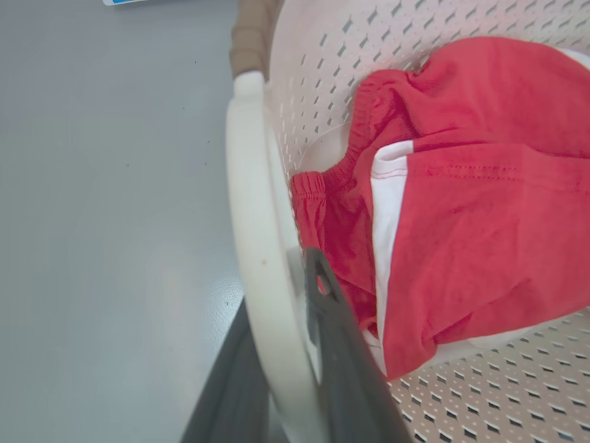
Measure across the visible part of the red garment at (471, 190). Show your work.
Physical size ≈ 14.9 cm
Edges: (434, 53), (509, 329)
Size in the image = √((509 − 434)² + (329 − 53)²) = 286 px
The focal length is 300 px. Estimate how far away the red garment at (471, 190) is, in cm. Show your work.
Depth = focal length × physical size ÷ size in the image = 300 × 14.9 ÷ 286 = 15.6 cm
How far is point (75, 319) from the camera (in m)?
0.359
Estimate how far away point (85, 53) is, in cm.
39.0
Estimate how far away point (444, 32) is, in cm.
15.5
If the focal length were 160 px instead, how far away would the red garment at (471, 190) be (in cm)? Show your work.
Depth = focal length × physical size ÷ size in the image = 160 × 14.9 ÷ 286 = 8.3 cm
